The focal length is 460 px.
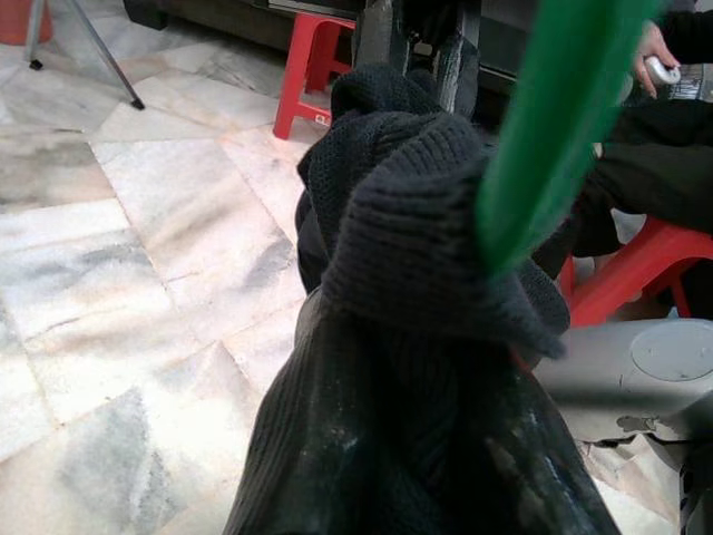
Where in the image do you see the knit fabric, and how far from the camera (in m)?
(412, 333), 0.064 m

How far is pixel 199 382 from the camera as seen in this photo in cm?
89.7

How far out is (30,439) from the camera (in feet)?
2.541

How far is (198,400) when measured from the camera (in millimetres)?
875

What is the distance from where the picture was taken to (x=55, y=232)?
1.033 metres

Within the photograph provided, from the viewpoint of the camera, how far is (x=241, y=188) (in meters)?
1.247

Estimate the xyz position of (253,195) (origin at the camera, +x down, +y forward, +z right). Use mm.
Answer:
(-203, 1242, -300)

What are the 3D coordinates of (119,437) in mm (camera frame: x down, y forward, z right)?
(301, 806, -435)

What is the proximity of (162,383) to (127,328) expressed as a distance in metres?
0.149

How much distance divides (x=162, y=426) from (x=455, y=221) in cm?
90.6

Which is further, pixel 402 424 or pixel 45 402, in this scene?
pixel 45 402

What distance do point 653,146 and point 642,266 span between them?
24.8 centimetres

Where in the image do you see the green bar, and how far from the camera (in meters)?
(546,134), 0.061 meters

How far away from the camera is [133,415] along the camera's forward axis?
0.833 meters

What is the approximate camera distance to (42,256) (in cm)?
98.9

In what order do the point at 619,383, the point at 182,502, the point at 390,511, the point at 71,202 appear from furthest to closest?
the point at 71,202, the point at 182,502, the point at 619,383, the point at 390,511

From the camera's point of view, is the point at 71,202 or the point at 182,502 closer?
the point at 182,502

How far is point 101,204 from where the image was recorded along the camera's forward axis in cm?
111.1

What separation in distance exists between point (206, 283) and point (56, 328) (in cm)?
30.3
